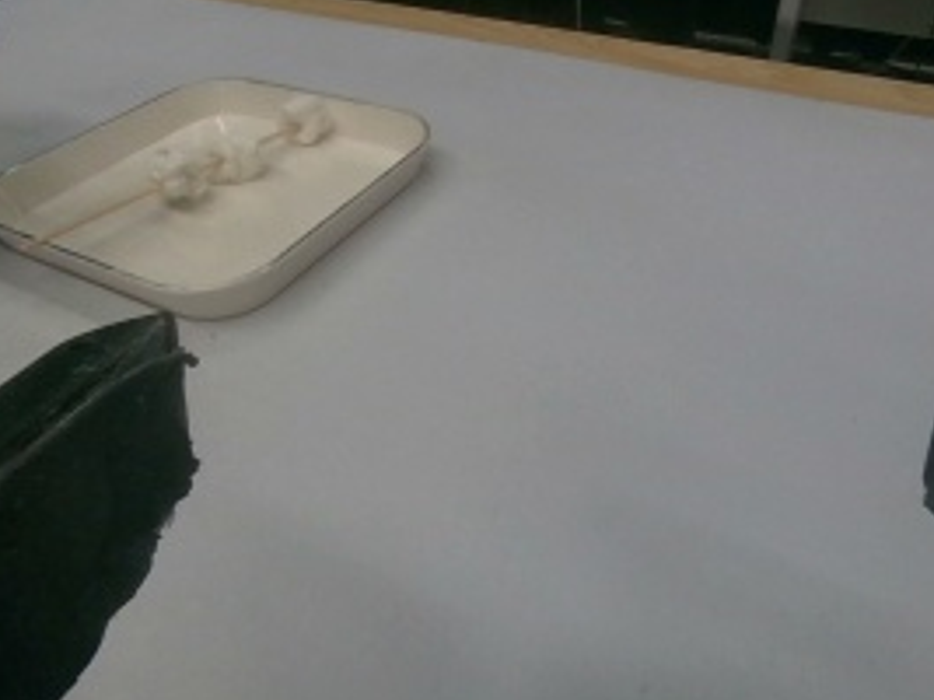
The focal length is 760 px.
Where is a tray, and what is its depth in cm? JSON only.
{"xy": [264, 278], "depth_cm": 25.6}
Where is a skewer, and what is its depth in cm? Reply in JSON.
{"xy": [211, 159], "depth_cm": 35.5}
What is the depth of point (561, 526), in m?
0.195
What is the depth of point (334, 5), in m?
0.606
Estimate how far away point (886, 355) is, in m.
0.239
